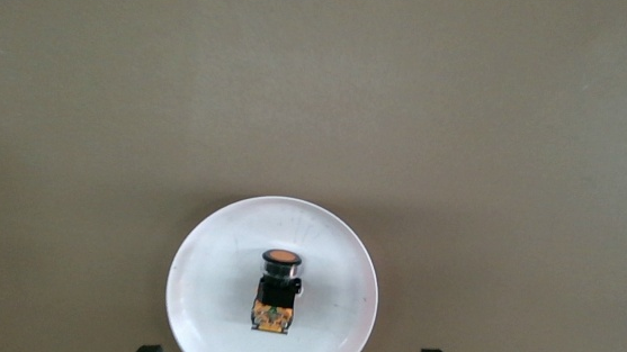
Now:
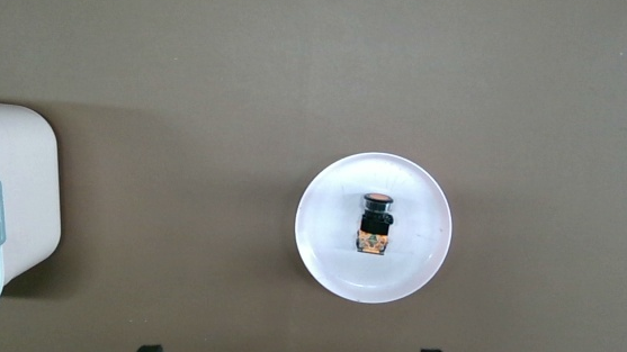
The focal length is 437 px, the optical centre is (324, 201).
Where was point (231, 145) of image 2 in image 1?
[81, 177]
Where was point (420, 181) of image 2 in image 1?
[339, 235]
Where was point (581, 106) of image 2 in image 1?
[539, 147]
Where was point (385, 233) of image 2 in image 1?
[289, 305]
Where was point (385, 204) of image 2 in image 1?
[290, 266]
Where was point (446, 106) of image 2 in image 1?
[374, 138]
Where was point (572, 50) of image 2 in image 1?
[530, 77]
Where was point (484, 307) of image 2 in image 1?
out of view
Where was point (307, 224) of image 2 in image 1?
[186, 288]
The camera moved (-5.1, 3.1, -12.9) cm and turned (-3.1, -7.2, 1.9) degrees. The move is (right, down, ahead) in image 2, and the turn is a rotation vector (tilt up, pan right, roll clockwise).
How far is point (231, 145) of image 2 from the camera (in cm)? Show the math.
In image 1: (81, 177)
Lens distortion: small
With the camera's turn undone = (81, 177) rotated by (3.1, 7.2, -1.9) degrees = (147, 162)
Shift in x = 147 - 231 = -84 px
Pixels from centre = 147 - 324 = -177 px
Depth = (focal length · move right - pixels from centre · move ahead) / shift = (437 · (-5.1) - (-177) · (-12.9)) / (-84) = (-2228.7 - 2283.3) / (-84) = -4512 / (-84) = 53.7 cm
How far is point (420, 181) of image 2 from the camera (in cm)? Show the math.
In image 1: (339, 235)
Lens distortion: small
With the camera's turn undone = (339, 235) rotated by (3.1, 7.2, -1.9) degrees = (395, 210)
Shift in y = 210 - 181 = 29 px
Pixels from centre = 210 - 201 = 9 px
Depth = (focal length · move down - pixels from centre · move ahead) / shift = (437 · 3.1 - 9 · (-12.9)) / 29 = (1354.7 - (-116.1)) / 29 = 1470.8 / 29 = 50.7 cm
